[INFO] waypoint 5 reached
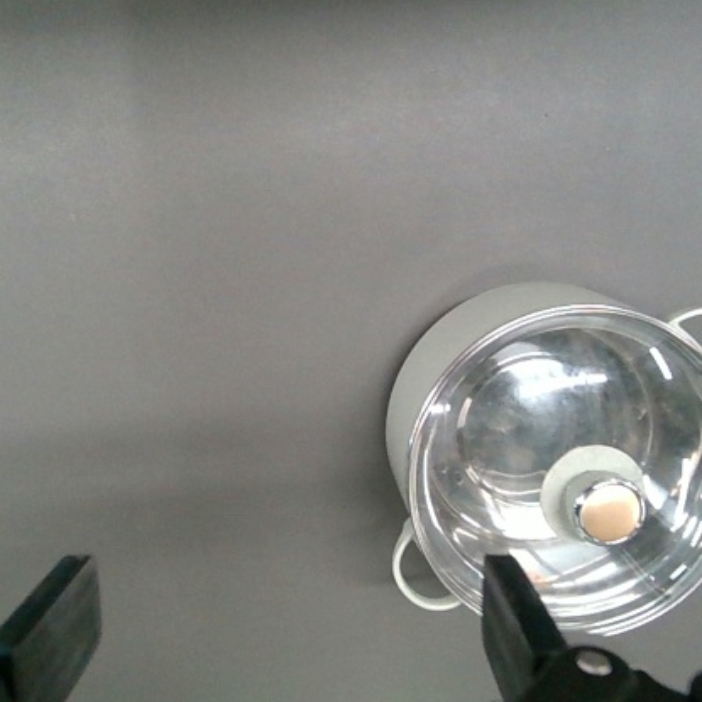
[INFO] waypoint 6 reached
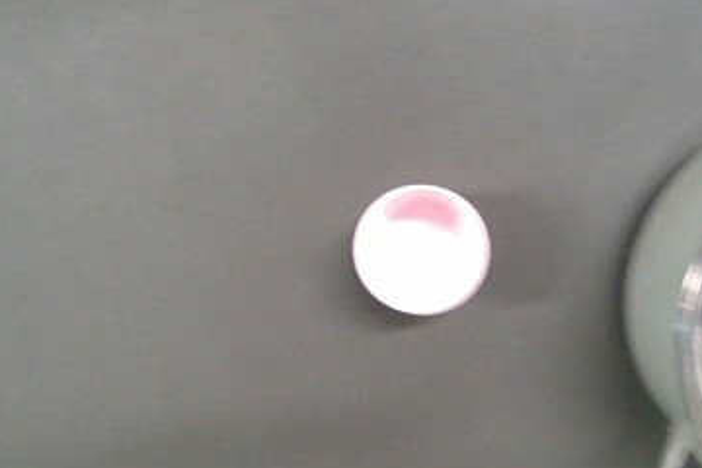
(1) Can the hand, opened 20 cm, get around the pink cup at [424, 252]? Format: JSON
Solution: {"answer": true}
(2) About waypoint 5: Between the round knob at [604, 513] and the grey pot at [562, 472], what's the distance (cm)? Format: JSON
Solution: {"answer_cm": 3.6}
